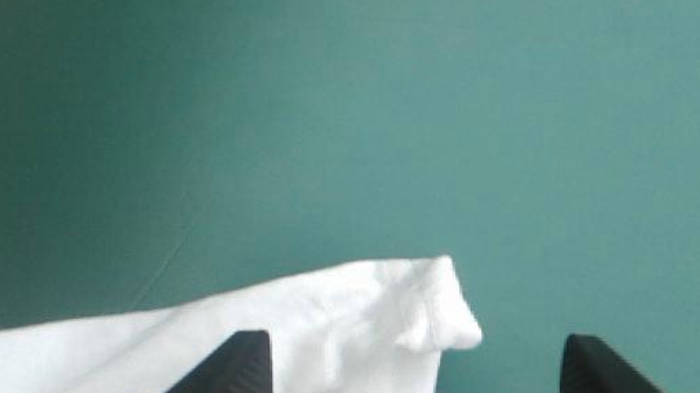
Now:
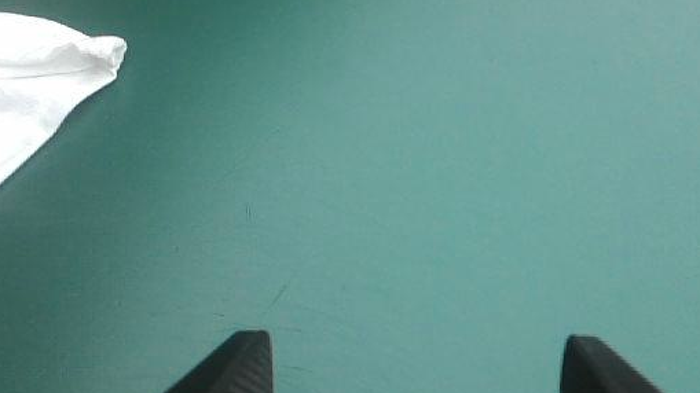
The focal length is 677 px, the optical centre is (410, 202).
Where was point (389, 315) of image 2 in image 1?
out of view
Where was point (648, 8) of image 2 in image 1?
out of view
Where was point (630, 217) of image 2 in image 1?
out of view
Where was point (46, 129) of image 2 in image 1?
out of view
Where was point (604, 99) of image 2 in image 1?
out of view
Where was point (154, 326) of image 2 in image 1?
out of view
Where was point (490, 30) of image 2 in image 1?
out of view
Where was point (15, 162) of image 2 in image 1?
out of view
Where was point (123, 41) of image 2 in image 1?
out of view
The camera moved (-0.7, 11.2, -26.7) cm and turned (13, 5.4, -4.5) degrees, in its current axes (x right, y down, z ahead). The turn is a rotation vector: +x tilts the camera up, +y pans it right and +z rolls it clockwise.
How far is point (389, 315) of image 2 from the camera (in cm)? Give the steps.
In image 1: out of view, so can't triangulate
Estimated depth ≈ 42.1 cm
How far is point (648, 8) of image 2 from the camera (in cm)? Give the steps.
In image 1: out of view, so can't triangulate
Estimated depth ≈ 56.6 cm
